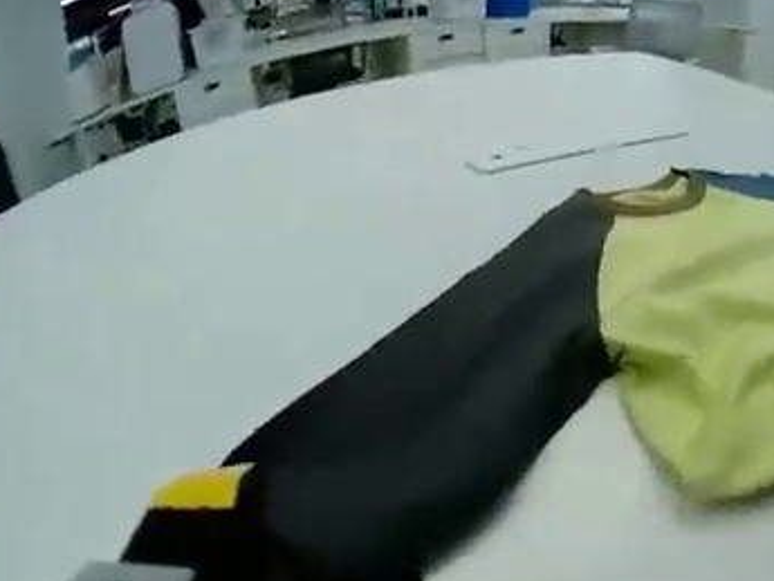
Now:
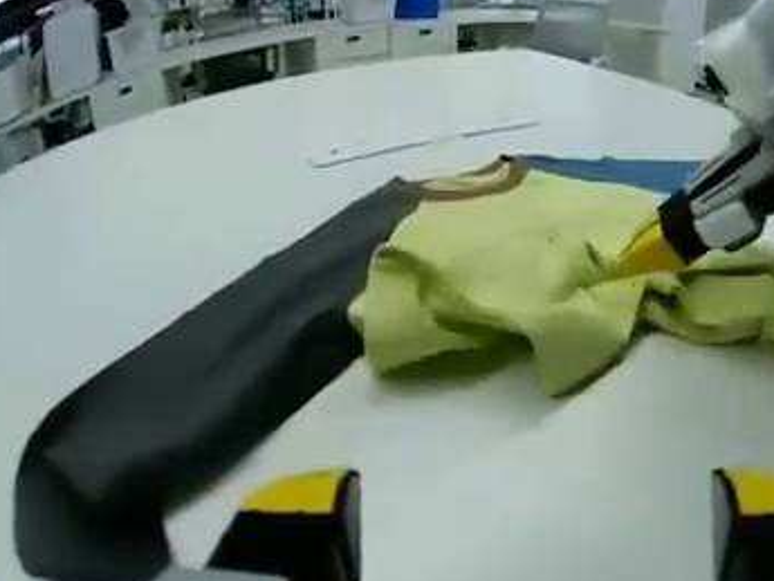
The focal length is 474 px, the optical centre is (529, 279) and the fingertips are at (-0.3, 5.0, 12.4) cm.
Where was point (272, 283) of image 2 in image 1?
[488, 302]
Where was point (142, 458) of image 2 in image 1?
[392, 515]
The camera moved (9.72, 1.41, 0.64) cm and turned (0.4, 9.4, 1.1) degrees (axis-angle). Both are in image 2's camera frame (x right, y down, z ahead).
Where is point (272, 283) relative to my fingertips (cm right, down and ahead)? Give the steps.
Match in image 1: (488, 302)
Lens distortion: too large to triangulate
Depth ≈ 27.8 cm
Right of the camera ≈ -16.8 cm
Down from the camera ≈ 0.3 cm
Offset = (right, down, depth) - fingertips = (-16.8, 0.3, 27.8) - (-0.3, 5.0, 12.4) = (-16.5, -4.7, 15.4) cm
Would closing now pinch that exact spot? no
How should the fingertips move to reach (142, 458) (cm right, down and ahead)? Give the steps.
Match in image 1: (392, 515)
Lens distortion: too large to triangulate
Depth ≈ 14.9 cm
Right of the camera ≈ -17.6 cm
Down from the camera ≈ 8.1 cm
Offset = (right, down, depth) - fingertips = (-17.6, 8.1, 14.9) - (-0.3, 5.0, 12.4) = (-17.3, 3.1, 2.5) cm
Would closing now pinch that exact spot? no
